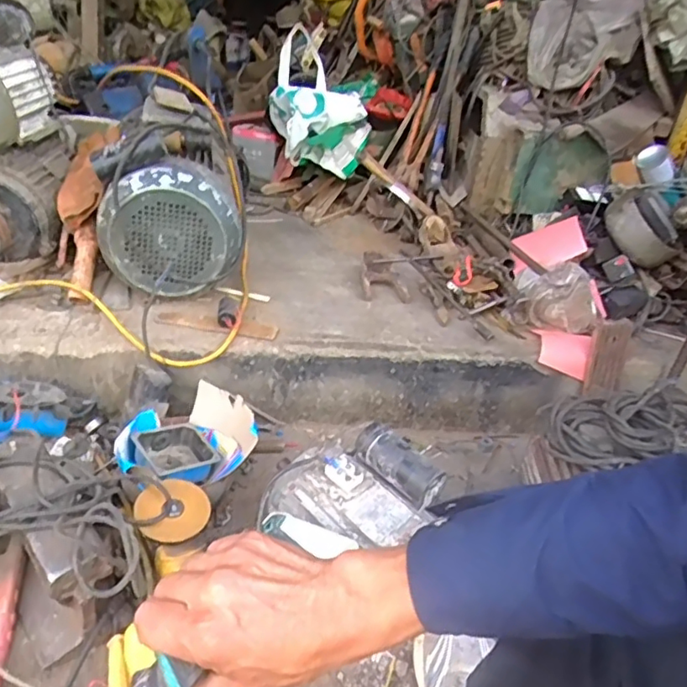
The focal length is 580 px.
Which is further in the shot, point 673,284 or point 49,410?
point 673,284

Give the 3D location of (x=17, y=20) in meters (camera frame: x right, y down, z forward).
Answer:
(-0.625, -0.618, 1.111)

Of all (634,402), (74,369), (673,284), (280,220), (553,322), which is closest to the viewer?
(634,402)

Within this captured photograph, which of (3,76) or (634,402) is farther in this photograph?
(3,76)

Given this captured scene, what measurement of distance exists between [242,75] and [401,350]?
5.769 ft

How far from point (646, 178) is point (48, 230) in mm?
1307

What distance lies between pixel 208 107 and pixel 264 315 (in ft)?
1.56

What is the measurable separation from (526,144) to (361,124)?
22.31 inches

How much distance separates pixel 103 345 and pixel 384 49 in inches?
65.86

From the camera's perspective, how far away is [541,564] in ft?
1.05

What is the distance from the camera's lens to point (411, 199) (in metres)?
1.49

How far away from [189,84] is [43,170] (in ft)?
1.17

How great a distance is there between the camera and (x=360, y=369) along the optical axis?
1083 millimetres

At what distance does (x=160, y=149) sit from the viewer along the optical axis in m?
1.03

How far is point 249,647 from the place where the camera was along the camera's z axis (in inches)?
12.99

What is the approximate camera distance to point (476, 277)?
1253 mm

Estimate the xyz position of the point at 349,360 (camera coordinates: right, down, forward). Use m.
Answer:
(0.012, 0.032, 1.071)

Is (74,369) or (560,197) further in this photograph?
(560,197)

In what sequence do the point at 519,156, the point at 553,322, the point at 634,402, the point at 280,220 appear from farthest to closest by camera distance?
the point at 280,220, the point at 519,156, the point at 553,322, the point at 634,402

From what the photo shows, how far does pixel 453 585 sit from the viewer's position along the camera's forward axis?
332 millimetres

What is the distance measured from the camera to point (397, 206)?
1585 millimetres

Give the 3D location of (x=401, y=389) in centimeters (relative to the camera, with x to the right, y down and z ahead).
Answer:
(11.0, 8.8, 111.5)

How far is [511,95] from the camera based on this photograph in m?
1.60
